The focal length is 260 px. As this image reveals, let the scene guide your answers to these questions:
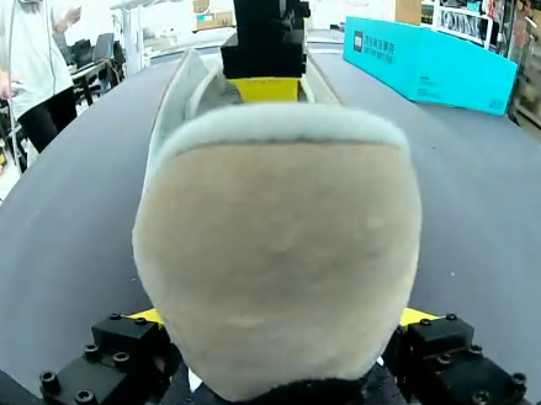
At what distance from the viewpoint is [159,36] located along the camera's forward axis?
11.313 ft

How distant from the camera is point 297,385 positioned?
0.180ft

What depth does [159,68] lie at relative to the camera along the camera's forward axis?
70.8 centimetres

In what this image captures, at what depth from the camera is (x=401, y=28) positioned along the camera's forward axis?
34.9 centimetres

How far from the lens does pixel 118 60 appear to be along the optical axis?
199.7 cm

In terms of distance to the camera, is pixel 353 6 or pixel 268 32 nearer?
pixel 268 32

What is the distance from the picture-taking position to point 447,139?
278 mm

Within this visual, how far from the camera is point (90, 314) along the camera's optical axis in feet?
0.41

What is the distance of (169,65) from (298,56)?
0.73 meters

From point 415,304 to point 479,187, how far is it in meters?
0.17

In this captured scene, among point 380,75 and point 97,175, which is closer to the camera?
point 97,175

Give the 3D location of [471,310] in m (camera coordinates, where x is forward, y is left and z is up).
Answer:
(0.114, -0.124, -0.067)

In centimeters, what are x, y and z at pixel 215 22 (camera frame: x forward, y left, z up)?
(343.3, 94.7, 294.6)

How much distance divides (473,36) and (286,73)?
11.729ft

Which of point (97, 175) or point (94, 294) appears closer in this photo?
point (94, 294)

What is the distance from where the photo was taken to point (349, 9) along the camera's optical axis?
10.089 ft

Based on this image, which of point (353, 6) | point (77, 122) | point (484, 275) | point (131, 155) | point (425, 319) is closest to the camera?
point (425, 319)

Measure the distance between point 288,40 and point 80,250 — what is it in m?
0.23

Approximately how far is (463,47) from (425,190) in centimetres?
35.1

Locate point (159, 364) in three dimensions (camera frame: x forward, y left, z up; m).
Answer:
(0.071, 0.039, -0.056)

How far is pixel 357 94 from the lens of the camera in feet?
1.29

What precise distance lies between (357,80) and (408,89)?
0.12 metres

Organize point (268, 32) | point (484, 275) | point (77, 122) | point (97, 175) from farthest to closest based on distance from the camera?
1. point (77, 122)
2. point (97, 175)
3. point (268, 32)
4. point (484, 275)
